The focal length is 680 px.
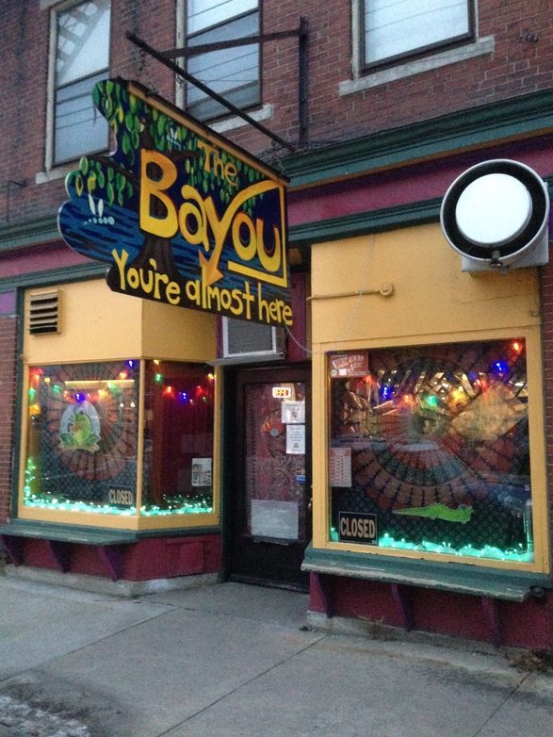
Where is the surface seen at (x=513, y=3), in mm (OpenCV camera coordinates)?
(1927, -2964, 5540)

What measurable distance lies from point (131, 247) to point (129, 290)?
0.94 feet

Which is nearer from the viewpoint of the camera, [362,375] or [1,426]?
[362,375]

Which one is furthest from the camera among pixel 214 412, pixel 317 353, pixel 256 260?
pixel 214 412

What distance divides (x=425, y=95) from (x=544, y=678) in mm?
4626

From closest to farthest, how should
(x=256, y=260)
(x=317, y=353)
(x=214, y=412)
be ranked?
1. (x=256, y=260)
2. (x=317, y=353)
3. (x=214, y=412)

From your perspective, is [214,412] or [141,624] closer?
[141,624]

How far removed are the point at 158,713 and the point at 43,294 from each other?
204 inches

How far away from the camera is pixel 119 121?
4.20m

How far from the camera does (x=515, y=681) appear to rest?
15.0 feet

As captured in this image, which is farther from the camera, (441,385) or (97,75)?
(97,75)

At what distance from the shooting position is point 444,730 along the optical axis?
154 inches

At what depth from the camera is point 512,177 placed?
16.1ft

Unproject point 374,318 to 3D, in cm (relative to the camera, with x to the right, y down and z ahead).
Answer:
(83, -43, 582)

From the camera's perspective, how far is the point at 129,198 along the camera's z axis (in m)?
4.25

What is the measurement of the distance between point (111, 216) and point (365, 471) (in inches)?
121

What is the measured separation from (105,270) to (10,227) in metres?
1.61

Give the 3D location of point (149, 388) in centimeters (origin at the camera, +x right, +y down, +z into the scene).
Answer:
(-134, 21, 719)

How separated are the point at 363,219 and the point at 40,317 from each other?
4095mm

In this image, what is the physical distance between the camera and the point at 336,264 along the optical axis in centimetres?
607

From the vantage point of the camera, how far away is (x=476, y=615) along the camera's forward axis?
202 inches

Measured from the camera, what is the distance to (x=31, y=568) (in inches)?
304

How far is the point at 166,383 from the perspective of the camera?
731 cm
